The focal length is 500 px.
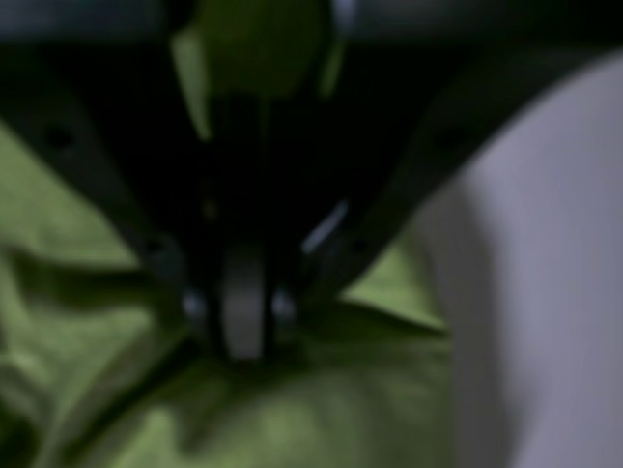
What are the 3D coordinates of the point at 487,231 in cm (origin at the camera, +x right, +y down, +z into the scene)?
(4.1, 0.0, 12.4)

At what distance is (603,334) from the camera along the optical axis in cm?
12.9

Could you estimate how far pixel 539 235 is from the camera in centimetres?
12.5

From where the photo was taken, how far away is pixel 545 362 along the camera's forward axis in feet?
0.418

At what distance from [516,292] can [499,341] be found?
12mm

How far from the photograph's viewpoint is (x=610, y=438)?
0.131 meters

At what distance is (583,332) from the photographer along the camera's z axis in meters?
0.128

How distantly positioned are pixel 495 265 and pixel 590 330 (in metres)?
0.027

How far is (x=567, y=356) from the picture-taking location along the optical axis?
5.05 inches

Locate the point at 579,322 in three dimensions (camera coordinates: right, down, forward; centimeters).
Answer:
(6.2, 2.1, 12.8)

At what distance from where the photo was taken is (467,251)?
0.123 m

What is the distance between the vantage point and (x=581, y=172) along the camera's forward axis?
4.94 inches

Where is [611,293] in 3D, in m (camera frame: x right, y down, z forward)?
(0.069, 0.015, 0.129)

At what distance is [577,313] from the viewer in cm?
12.8
